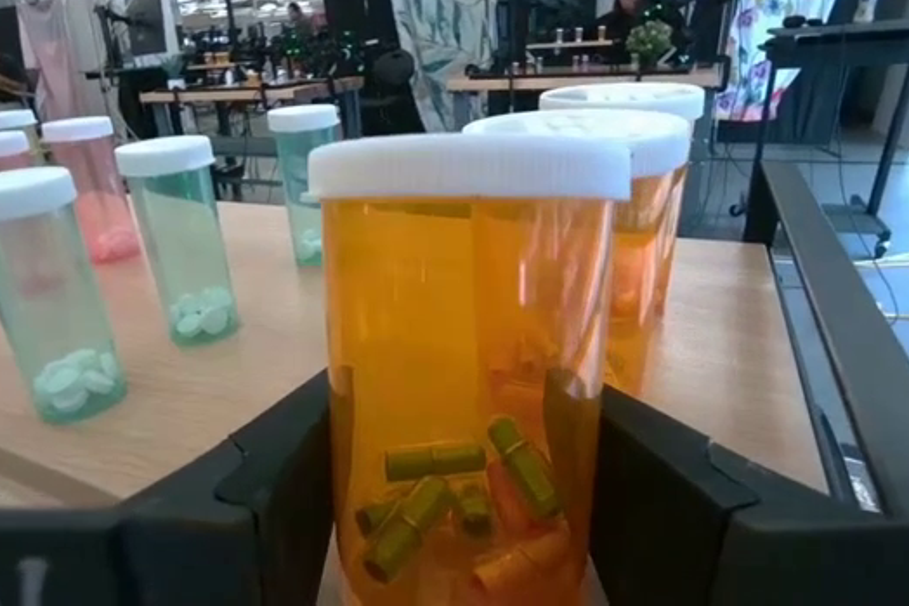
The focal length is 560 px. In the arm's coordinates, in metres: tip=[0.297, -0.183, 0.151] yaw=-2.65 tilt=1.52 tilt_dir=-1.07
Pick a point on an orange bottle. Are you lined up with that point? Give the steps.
Orange bottle: at (469, 372)
Going straight down, the gripper lands at: (464, 484)
Error right in the image ≈ 0.001 m
Error up in the image ≈ -0.029 m (as if seen from straight overhead; perspective puts the point's pixel above the landing spot)
Image right, in the arm's axes = (cos(yaw), sin(yaw)) = (cos(-2.65), sin(-2.65)) = (-0.882, -0.472)
Image up, in the arm's axes = (-sin(yaw), cos(yaw)) = (0.472, -0.882)
Move = error right × image right + error up × image up = 0.001 × (-0.882, -0.472) + (-0.029) × (0.472, -0.882) = (-0.015, 0.025) m
Goal = tip + move = (0.297, -0.183) + (-0.015, 0.025) = (0.282, -0.158) m
Distance to move = √((-0.015)² + 0.025²) = 0.029 m
Lined up (within 0.02 m)? 0.029 ≥ 0.02, so no
